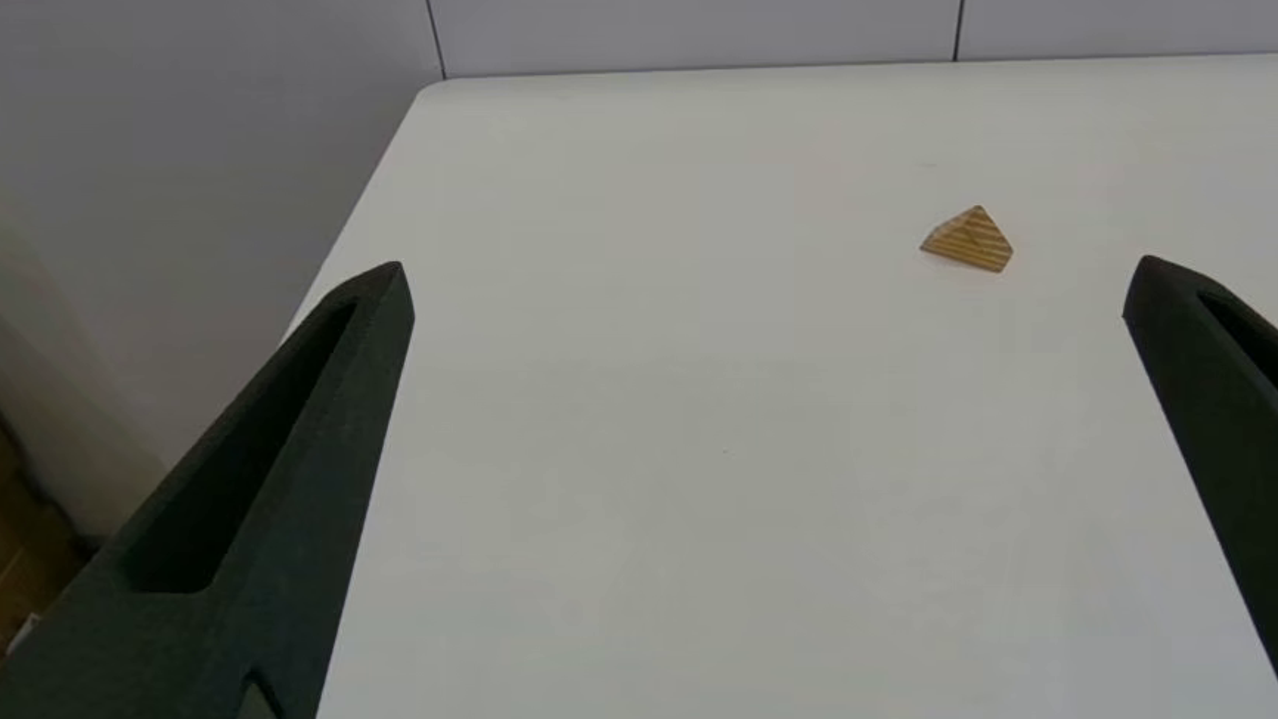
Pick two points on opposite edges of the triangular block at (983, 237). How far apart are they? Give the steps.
Physical size ≈ 4.2 cm
Opposite edges: (938, 224), (1010, 245)
Size in pixels = √((1010 − 938)² + (245 − 224)²) = 75 px
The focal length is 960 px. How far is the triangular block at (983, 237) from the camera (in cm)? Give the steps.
Depth = focal length × physical size ÷ size in pixels = 960 × 4.2 ÷ 75 = 53.8 cm
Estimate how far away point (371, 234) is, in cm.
57.0
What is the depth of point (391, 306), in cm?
11.6
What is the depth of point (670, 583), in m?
0.380
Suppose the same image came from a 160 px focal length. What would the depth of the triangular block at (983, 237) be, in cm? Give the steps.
Depth = focal length × physical size ÷ size in pixels = 160 × 4.2 ÷ 75 = 9.0 cm
